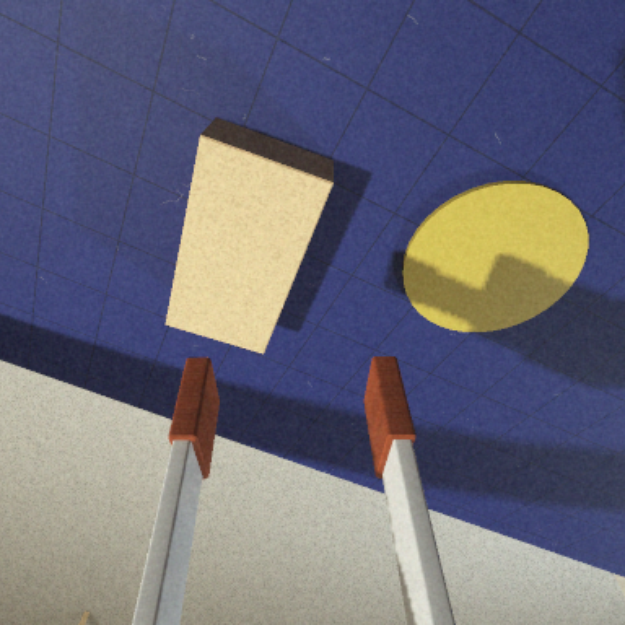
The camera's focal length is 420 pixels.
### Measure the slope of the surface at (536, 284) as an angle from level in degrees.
Roughly 0 deg.

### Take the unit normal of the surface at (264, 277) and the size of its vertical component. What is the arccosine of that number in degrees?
Roughly 0 deg.

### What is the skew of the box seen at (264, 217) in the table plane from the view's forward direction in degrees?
Roughly 17 deg.

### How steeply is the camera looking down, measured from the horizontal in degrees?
Roughly 52 deg.

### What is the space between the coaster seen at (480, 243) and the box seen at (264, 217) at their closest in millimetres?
Roughly 56 mm.

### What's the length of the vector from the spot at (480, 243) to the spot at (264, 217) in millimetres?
Roughly 118 mm.

